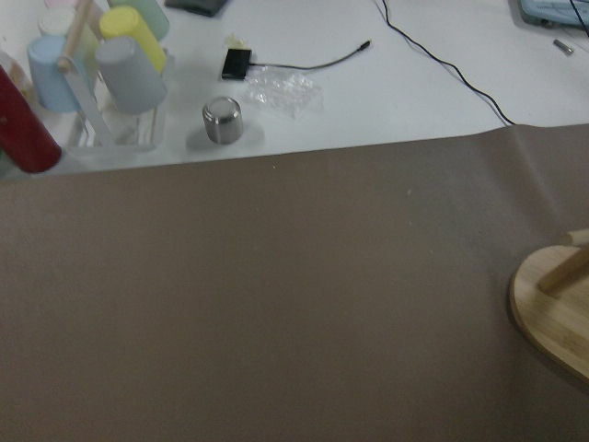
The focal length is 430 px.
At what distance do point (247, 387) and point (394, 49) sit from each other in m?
0.632

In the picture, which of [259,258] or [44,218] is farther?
[44,218]

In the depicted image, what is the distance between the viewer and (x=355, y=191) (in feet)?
1.738

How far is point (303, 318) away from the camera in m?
0.435

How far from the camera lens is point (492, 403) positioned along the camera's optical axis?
0.394 metres

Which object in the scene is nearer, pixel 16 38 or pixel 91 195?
pixel 91 195

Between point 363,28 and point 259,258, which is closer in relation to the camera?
point 259,258

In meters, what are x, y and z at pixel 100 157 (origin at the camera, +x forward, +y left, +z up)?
(0.640, 0.290, 0.100)

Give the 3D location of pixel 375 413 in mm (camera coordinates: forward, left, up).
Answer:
(392, -74, -174)

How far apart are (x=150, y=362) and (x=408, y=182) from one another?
358 millimetres

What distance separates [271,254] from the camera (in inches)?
18.92

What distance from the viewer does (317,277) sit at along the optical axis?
46.0cm

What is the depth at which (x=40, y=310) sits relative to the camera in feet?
1.494

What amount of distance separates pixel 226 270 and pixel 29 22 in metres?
0.688

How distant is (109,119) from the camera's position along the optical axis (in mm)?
689

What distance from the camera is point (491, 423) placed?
1.266 ft

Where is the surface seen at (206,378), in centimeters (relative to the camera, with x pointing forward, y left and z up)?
(40.7, 8.4, -14.7)

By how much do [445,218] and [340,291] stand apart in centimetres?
15.7

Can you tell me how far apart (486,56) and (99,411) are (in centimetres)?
80.8

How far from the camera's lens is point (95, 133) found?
2.165 feet

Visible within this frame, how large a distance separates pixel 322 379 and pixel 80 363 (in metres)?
0.238

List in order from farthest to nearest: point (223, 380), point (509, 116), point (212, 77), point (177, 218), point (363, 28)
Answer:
point (363, 28)
point (212, 77)
point (509, 116)
point (177, 218)
point (223, 380)

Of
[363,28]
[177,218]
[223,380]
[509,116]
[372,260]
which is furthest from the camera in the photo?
[363,28]
